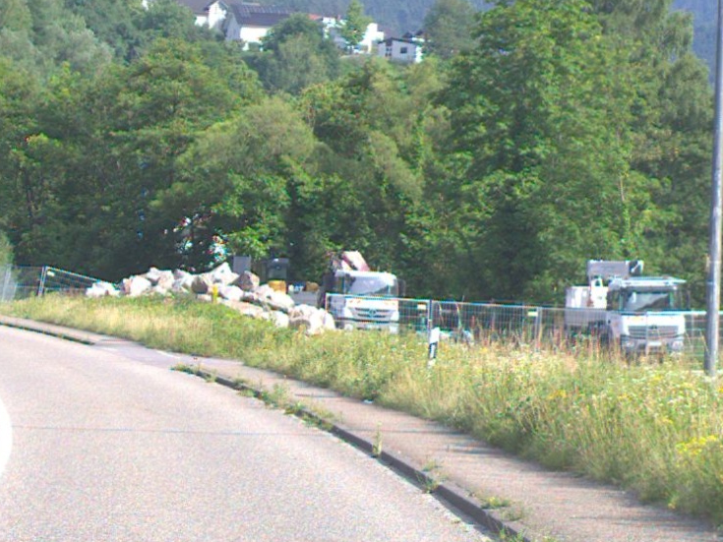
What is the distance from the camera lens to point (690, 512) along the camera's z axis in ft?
76.2

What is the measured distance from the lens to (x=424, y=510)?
2493cm

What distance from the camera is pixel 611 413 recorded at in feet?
99.0

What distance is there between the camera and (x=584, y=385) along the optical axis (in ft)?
108

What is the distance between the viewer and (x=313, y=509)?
991 inches

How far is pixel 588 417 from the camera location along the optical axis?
101 ft

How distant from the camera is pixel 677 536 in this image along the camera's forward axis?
21.2 meters

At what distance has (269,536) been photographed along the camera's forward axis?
2226cm

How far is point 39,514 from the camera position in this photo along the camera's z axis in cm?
2437
